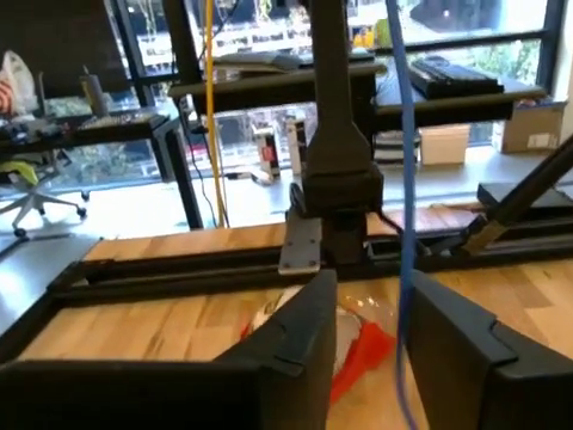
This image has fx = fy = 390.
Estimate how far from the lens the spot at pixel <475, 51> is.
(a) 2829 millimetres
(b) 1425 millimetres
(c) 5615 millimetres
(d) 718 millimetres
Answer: a
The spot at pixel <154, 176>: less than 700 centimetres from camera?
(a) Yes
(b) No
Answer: a
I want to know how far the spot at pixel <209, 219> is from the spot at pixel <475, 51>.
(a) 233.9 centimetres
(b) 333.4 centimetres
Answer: a
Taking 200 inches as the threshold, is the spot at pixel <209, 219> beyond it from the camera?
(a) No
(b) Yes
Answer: a
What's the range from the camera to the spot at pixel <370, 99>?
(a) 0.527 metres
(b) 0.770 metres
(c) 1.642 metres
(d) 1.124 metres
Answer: b
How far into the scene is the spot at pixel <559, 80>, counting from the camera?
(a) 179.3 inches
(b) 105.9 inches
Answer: b
